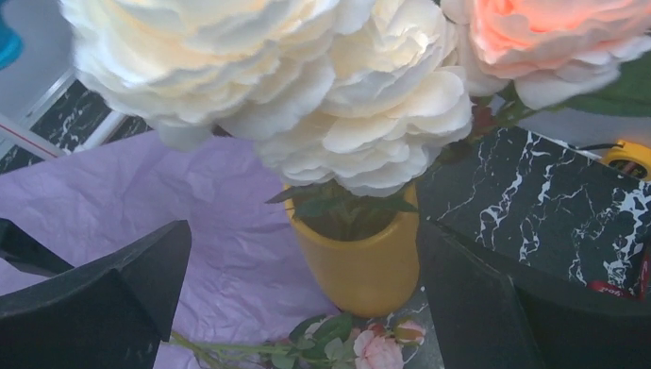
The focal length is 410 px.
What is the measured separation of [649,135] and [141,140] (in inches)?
25.71

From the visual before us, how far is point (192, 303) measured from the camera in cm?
53.0

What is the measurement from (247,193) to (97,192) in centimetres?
24.5

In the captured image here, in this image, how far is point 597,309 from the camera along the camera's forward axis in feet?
0.217

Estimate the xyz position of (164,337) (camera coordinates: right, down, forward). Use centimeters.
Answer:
(-4.8, 4.5, 11.9)

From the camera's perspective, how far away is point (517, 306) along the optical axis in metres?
0.081

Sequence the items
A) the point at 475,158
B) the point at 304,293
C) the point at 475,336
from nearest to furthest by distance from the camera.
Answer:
1. the point at 475,336
2. the point at 304,293
3. the point at 475,158

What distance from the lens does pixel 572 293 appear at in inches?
3.25

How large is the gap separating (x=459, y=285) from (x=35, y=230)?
2.144 ft

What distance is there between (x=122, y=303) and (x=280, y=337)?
1.440 feet

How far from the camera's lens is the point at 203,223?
0.552 metres

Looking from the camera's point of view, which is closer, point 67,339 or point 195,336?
point 67,339

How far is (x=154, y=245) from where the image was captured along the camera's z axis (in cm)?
11.4

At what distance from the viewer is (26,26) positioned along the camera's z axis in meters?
0.697

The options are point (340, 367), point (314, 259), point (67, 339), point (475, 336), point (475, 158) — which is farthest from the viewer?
point (475, 158)

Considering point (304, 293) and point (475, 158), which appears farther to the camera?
point (475, 158)

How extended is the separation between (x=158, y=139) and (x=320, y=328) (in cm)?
36.3

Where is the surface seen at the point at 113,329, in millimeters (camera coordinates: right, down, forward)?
(-47, 32, 89)

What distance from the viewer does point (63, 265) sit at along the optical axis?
0.353 meters

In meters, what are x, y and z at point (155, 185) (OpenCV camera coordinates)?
(-0.247, 0.001, 0.581)

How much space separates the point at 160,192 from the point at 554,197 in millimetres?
527

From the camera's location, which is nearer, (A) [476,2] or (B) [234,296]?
(A) [476,2]

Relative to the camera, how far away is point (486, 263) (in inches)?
3.87
